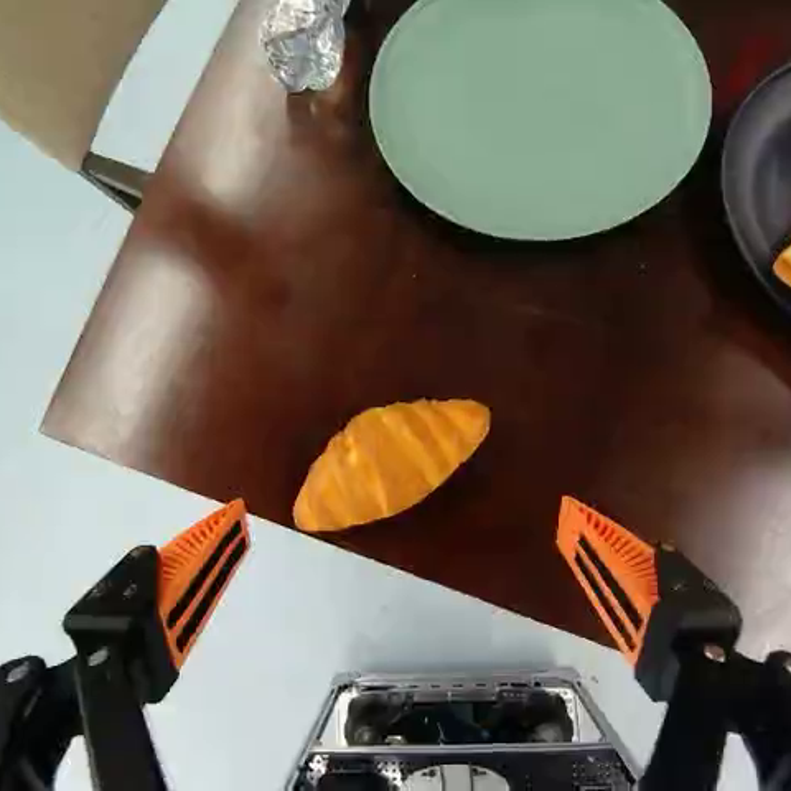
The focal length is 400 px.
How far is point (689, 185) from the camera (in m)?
0.30
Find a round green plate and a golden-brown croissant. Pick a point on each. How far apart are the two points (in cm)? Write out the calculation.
Round green plate: pixel (539, 116), depth ≈ 30.9 cm
Golden-brown croissant: pixel (391, 463), depth ≈ 23.7 cm
Difference in the image plane ≈ 28.8 cm
Depth difference = 30.9 - 23.7 = 7.2 cm
Total distance = √(difference in the image plane² + depth difference²) = √(28.8² + 7.2²) = 29.7 cm
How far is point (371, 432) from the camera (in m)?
0.24
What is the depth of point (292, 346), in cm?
30.1
